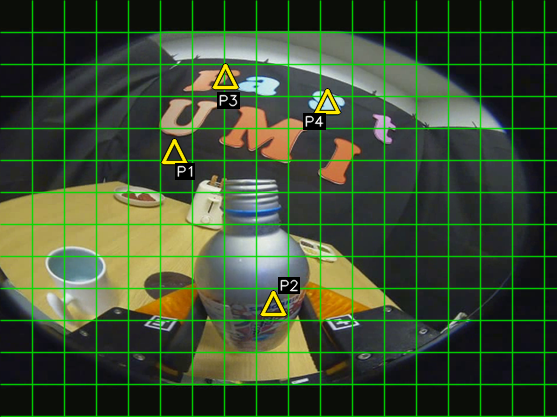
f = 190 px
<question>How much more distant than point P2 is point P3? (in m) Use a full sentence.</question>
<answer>Point P3 is more remote from the camera than point P2 by 0.655 meters.</answer>
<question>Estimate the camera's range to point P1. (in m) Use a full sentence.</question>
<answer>Point P1 appears at a camera distance of 0.805 meters.</answer>
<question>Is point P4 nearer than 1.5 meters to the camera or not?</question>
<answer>Yes</answer>
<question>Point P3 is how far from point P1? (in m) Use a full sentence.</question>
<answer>Going straight from point P1 to point P3 covers 0.582 meters.</answer>
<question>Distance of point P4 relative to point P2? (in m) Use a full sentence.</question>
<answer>The distance of point P2 from point P4 is about 1.040 meters.</answer>
